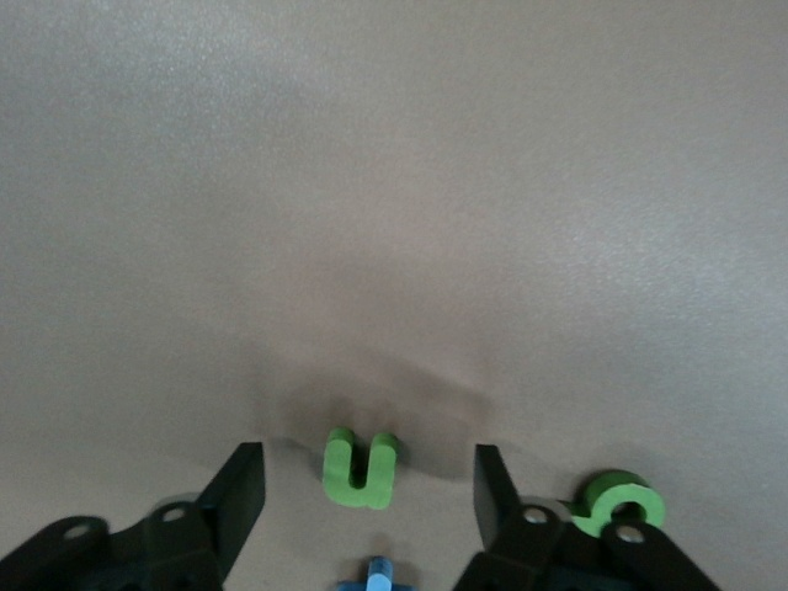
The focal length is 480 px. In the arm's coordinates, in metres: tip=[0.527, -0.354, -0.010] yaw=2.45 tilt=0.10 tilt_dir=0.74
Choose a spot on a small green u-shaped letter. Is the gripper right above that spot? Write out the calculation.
Small green u-shaped letter: at (358, 495)
Where the gripper would land: (367, 481)
Offset right in the picture ≈ -0.002 m
Offset up in the picture ≈ 0.001 m
Picture right, in the arm's axes = (cos(yaw), sin(yaw)) = (cos(2.45), sin(2.45)) = (-0.770, 0.638)
Picture up, in the arm's axes = (-sin(yaw), cos(yaw)) = (-0.638, -0.770)
Move = offset right × picture right + offset up × picture up = -0.002 × (-0.770, 0.638) + 0.001 × (-0.638, -0.770) = (0.001, -0.002) m
Target = tip + move = (0.527, -0.354) + (0.001, -0.002) = (0.528, -0.356) m
Distance to move = √(0.001² + (-0.002)²) = 0.002 m
Lined up (within 0.02 m)? 0.002 < 0.02, so yes
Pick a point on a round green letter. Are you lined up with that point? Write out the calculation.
Round green letter: at (615, 504)
Where the gripper would land: (367, 481)
Offset right in the picture ≈ 0.082 m
Offset up in the picture ≈ -0.005 m
Picture right, in the arm's axes = (cos(yaw), sin(yaw)) = (cos(2.45), sin(2.45)) = (-0.770, 0.638)
Picture up, in the arm's axes = (-sin(yaw), cos(yaw)) = (-0.638, -0.770)
Move = offset right × picture right + offset up × picture up = 0.082 × (-0.770, 0.638) + (-0.005) × (-0.638, -0.770) = (-0.060, 0.056) m
Target = tip + move = (0.527, -0.354) + (-0.060, 0.056) = (0.467, -0.298) m
Distance to move = √((-0.060)² + 0.056²) = 0.082 m
Lined up (within 0.02 m)? 0.082 ≥ 0.02, so no
